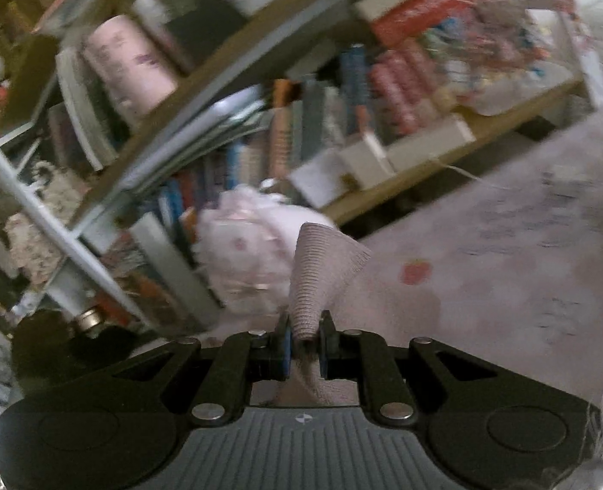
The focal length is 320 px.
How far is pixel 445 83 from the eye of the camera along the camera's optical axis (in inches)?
14.27

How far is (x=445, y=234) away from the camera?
0.353 m

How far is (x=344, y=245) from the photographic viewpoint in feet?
0.557

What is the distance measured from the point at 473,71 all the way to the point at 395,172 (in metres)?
0.188

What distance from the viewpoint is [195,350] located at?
0.082m

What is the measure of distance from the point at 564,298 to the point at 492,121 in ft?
0.921

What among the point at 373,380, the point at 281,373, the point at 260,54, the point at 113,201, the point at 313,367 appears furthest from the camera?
the point at 113,201

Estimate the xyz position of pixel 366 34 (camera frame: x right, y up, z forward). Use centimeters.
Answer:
(9.8, 31.7, 39.8)

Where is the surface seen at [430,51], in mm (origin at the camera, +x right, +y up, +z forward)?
(182, 270, 362)

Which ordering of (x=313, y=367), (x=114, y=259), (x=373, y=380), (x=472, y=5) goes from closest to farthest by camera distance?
(x=373, y=380), (x=313, y=367), (x=472, y=5), (x=114, y=259)

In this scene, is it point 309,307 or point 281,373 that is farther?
point 309,307

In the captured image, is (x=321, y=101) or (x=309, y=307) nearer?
(x=309, y=307)

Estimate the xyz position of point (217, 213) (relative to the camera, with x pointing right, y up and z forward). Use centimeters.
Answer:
(-11.1, 4.1, 41.2)

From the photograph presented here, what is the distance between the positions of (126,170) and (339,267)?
0.447 meters

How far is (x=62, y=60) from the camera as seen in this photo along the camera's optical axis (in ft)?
1.036

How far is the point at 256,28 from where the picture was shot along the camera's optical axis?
311 mm

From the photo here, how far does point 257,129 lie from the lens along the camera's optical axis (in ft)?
1.591

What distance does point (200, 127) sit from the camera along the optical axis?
0.372m

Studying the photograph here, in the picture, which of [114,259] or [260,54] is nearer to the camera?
[260,54]

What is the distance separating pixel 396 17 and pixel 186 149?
1.198 ft

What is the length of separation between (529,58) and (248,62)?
0.418 m

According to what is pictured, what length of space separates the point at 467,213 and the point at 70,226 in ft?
2.329

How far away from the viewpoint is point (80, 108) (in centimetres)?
35.6
